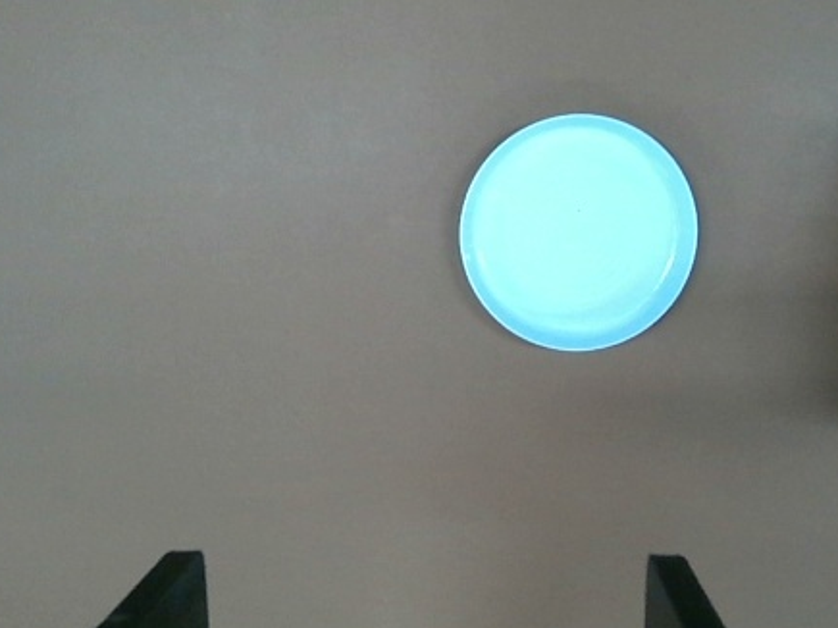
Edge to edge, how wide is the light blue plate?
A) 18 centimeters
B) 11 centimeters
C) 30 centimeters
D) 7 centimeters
A) 18 centimeters
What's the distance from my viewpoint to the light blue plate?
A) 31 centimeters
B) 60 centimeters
B) 60 centimeters
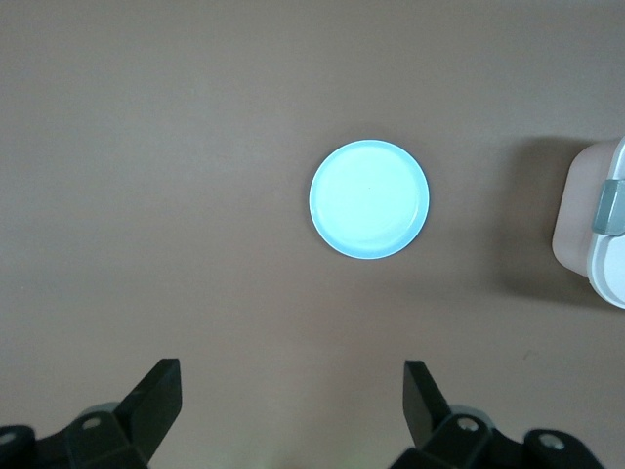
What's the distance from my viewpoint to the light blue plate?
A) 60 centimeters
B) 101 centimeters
A) 60 centimeters
